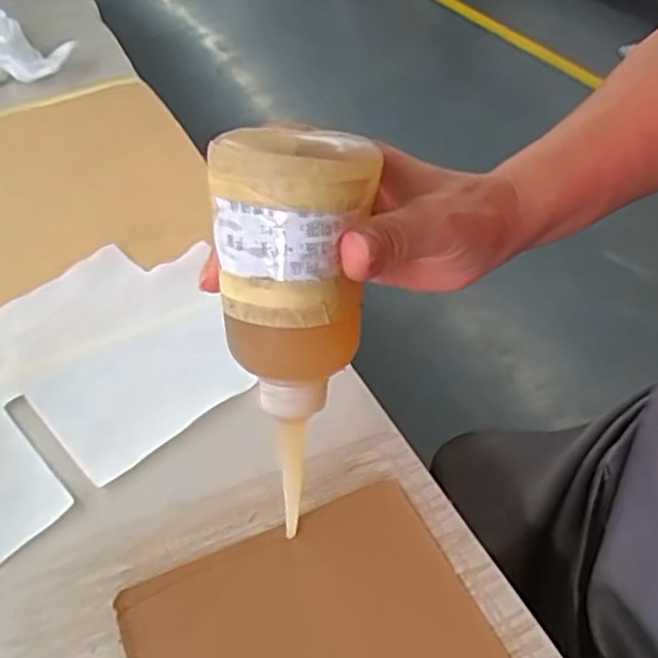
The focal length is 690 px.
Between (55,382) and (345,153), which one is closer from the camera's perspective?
(345,153)

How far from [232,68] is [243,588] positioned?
251.0cm

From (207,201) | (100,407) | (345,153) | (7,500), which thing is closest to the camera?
(345,153)

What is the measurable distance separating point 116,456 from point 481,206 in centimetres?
22.6

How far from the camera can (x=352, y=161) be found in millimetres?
247

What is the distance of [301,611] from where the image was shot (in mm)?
299

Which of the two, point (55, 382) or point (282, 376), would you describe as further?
point (55, 382)

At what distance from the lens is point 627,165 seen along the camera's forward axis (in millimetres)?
355

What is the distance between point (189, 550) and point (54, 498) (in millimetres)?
79

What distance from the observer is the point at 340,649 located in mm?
286

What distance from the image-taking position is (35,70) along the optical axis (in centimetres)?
67.6

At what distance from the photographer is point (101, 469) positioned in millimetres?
358

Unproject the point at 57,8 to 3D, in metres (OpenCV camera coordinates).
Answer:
(-0.316, -0.371, 0.820)

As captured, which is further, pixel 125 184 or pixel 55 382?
pixel 125 184

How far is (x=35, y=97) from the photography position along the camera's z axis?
0.671 m

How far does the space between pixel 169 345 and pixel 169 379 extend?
26mm

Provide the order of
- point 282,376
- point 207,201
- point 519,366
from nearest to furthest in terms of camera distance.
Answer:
1. point 282,376
2. point 207,201
3. point 519,366

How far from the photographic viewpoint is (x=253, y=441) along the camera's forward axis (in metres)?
0.361

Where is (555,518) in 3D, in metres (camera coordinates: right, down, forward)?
(0.135, 0.114, 0.407)

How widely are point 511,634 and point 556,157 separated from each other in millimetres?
226

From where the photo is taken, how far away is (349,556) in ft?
1.034

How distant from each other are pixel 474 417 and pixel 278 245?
1.141 m

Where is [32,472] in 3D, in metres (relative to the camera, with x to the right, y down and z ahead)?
(-0.157, 0.076, 0.359)
